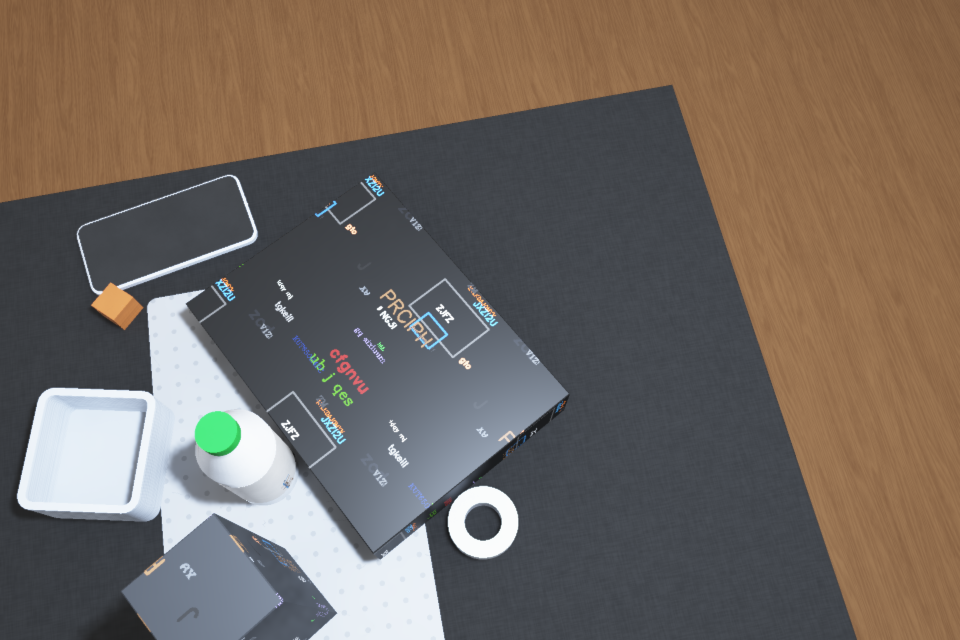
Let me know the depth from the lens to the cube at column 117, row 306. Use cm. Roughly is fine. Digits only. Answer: 80
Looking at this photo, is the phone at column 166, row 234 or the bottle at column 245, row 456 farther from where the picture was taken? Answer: phone
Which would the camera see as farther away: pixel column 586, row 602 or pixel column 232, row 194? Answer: pixel column 232, row 194
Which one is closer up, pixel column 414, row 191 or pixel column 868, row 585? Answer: pixel column 414, row 191
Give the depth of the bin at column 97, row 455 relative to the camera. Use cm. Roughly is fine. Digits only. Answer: 77
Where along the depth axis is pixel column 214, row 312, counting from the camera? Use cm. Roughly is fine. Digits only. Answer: 76
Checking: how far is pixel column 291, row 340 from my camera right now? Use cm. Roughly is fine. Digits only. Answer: 75
